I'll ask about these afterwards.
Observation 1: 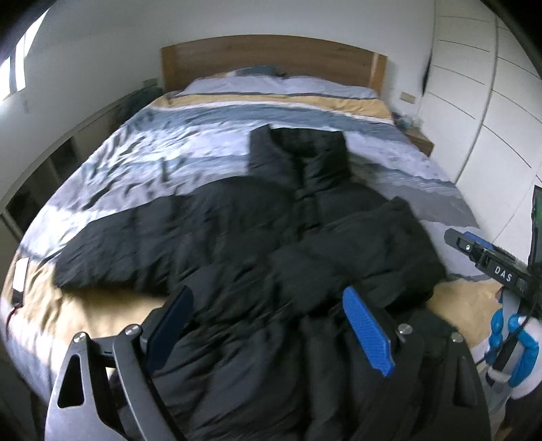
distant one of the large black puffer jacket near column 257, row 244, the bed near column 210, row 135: the bed
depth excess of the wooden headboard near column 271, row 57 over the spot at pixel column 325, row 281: 92.8 centimeters
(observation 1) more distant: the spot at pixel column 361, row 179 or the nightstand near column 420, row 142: the nightstand near column 420, row 142
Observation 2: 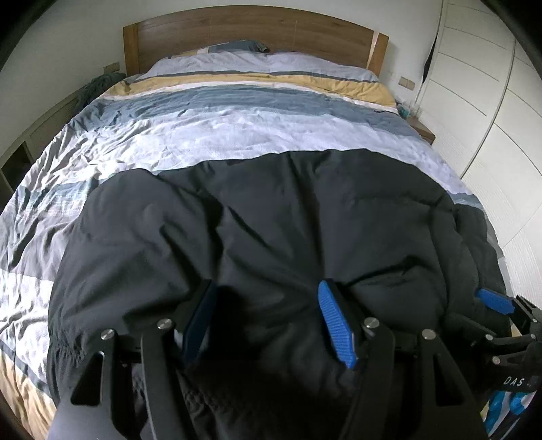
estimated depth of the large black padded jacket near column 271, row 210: 13.9 centimeters
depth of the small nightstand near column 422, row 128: 112.0 centimeters
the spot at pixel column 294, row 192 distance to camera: 14.0 centimeters
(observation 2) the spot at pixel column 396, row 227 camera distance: 12.3 centimeters
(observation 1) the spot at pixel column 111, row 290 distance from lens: 29.4 centimeters
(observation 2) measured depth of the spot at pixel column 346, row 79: 88.8 centimeters
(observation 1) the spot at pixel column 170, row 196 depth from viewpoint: 40.9 centimeters
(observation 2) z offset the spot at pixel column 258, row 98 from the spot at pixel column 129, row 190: 50.9 centimeters
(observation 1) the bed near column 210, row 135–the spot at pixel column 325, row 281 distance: 67.9 centimeters
